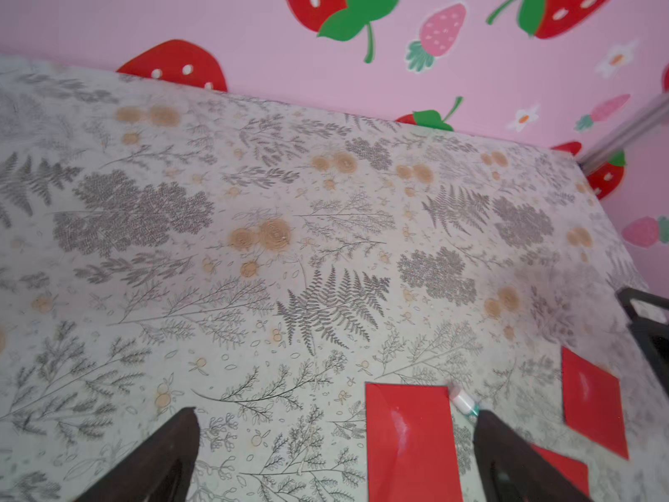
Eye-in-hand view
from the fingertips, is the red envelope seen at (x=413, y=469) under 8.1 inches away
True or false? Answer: False.
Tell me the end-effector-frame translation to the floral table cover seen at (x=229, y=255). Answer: 5.3 inches to the left, 2.2 inches down, 9.3 inches forward.
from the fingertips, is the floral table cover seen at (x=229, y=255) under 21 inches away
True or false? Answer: True.
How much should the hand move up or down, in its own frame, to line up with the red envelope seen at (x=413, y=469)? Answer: 9.0 inches down.
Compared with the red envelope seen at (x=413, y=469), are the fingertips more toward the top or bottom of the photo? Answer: Top.
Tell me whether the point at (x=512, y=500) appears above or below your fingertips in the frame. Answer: Below.
